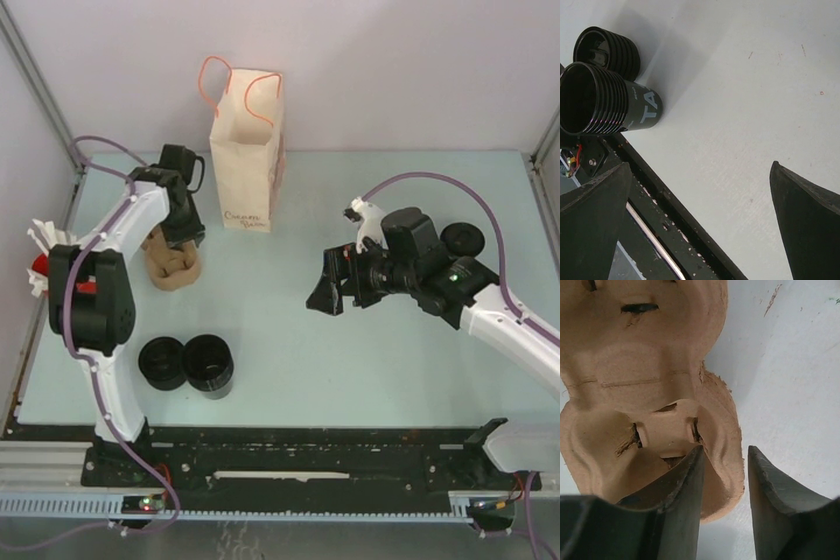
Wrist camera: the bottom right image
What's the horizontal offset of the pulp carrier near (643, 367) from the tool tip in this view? left by 3.8 cm
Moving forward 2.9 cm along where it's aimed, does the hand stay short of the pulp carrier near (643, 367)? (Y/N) N
